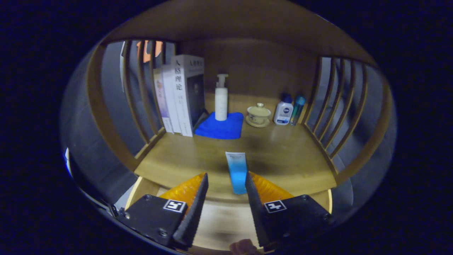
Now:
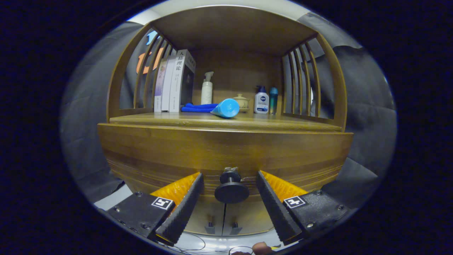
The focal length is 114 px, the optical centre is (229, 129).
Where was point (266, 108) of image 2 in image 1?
[287, 120]
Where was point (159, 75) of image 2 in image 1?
[158, 93]
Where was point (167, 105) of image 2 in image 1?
[178, 129]
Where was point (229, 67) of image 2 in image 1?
[249, 64]
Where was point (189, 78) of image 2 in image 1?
[197, 87]
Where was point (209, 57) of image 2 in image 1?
[220, 49]
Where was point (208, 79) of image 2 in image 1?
[221, 84]
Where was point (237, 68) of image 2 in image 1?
[259, 67]
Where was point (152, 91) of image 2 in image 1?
[156, 114]
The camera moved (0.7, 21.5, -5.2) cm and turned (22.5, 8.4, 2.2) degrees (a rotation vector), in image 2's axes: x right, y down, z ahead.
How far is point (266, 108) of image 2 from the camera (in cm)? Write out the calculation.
In image 1: (287, 120)
Lens distortion: too large to triangulate
Depth by eye ≈ 46.0 cm
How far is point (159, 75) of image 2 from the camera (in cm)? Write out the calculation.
In image 1: (158, 93)
Lens distortion: too large to triangulate
Depth by eye ≈ 29.9 cm
